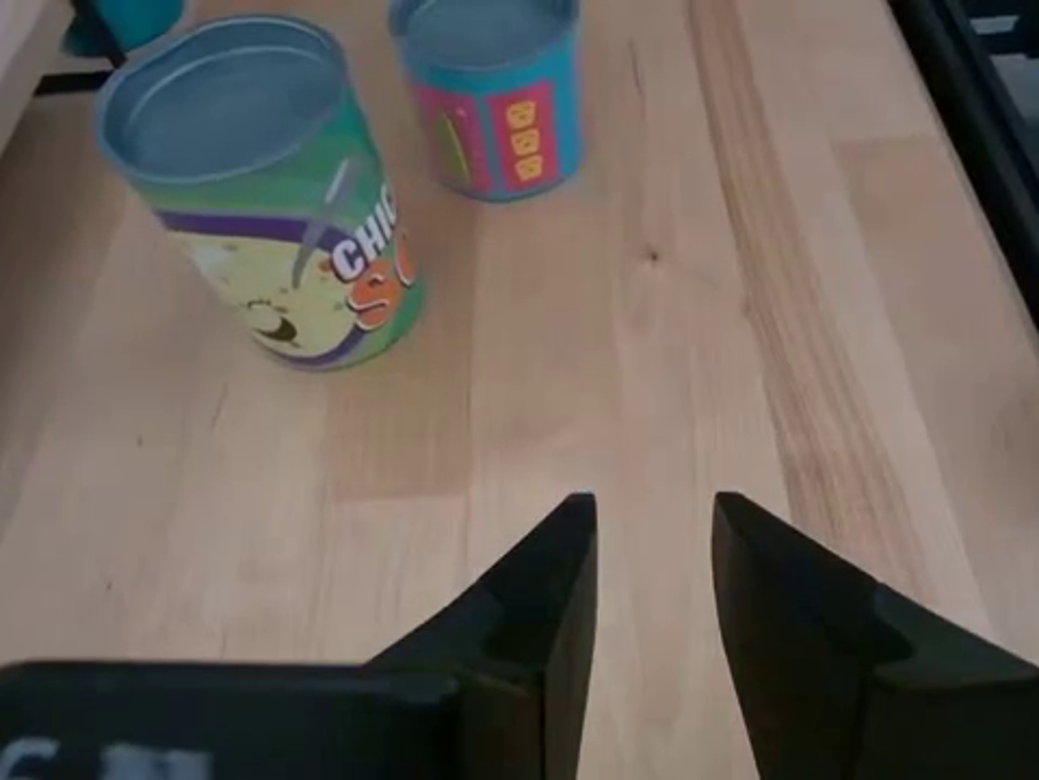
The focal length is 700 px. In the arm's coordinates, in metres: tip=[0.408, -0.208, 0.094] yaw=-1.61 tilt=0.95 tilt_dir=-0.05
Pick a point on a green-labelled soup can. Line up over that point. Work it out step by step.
Green-labelled soup can: at (275, 193)
Where the gripper would land: (622, 670)
Offset right in the image ≈ -0.087 m
Offset up in the image ≈ 0.093 m
Image right, in the arm's axes = (cos(yaw), sin(yaw)) = (cos(-1.61), sin(-1.61)) = (-0.039, -0.999)
Image up, in the arm's axes = (-sin(yaw), cos(yaw)) = (0.999, -0.039)
Move = offset right * image right + offset up * image up = -0.087 * (-0.039, -0.999) + 0.093 * (0.999, -0.039) = (0.096, 0.083) m
Goal = tip + move = (0.408, -0.208) + (0.096, 0.083) = (0.504, -0.125) m
Length of the move = sqrt(0.096^2 + 0.083^2) = 0.127 m
Lined up before moving (within 0.02 m)? 0.127 >= 0.02, so no
